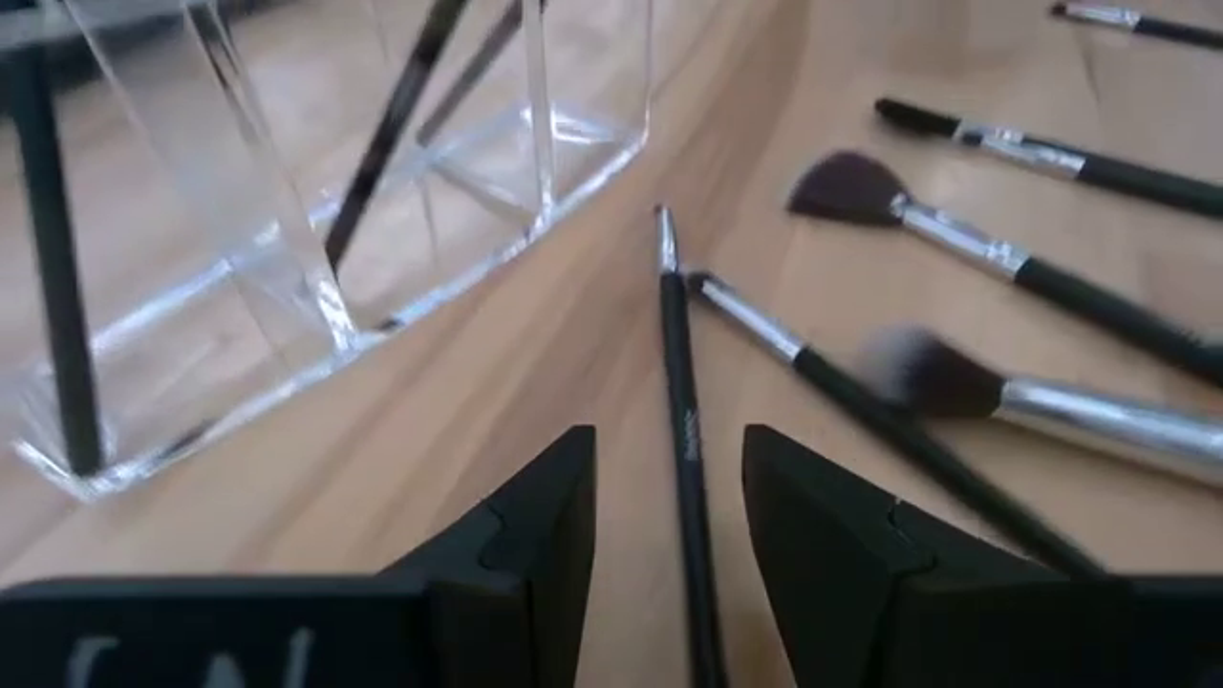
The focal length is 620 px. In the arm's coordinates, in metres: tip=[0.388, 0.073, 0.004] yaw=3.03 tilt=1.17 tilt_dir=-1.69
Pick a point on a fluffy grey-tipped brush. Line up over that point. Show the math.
Fluffy grey-tipped brush: pixel (920, 371)
Where the gripper would land: (668, 503)
Gap right in the image ≈ 0.054 m
Gap up in the image ≈ 0.025 m
Image right, in the arm's axes = (cos(yaw), sin(yaw)) = (cos(3.03), sin(3.03)) = (-0.994, 0.111)
Image up, in the arm's axes = (-sin(yaw), cos(yaw)) = (-0.111, -0.994)
Move = gap right × image right + gap up × image up = 0.054 × (-0.994, 0.111) + 0.025 × (-0.111, -0.994) = (-0.056, -0.019) m
Goal = tip + move = (0.388, 0.073) + (-0.056, -0.019) = (0.332, 0.054) m
Distance to move = √((-0.056)² + (-0.019)²) = 0.059 m
Lined up to begin with (within 0.02 m)? 0.059 ≥ 0.02, so no
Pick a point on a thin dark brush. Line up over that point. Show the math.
Thin dark brush: pixel (847, 190)
Where the gripper would land: (668, 503)
Gap right in the image ≈ 0.060 m
Gap up in the image ≈ 0.104 m
Image right, in the arm's axes = (cos(yaw), sin(yaw)) = (cos(3.03), sin(3.03)) = (-0.994, 0.111)
Image up, in the arm's axes = (-sin(yaw), cos(yaw)) = (-0.111, -0.994)
Move = gap right × image right + gap up × image up = 0.060 × (-0.994, 0.111) + 0.104 × (-0.111, -0.994) = (-0.071, -0.097) m
Goal = tip + move = (0.388, 0.073) + (-0.071, -0.097) = (0.317, -0.024) m
Distance to move = √((-0.071)² + (-0.097)²) = 0.120 m
Lined up to begin with (within 0.02 m)? 0.120 ≥ 0.02, so no
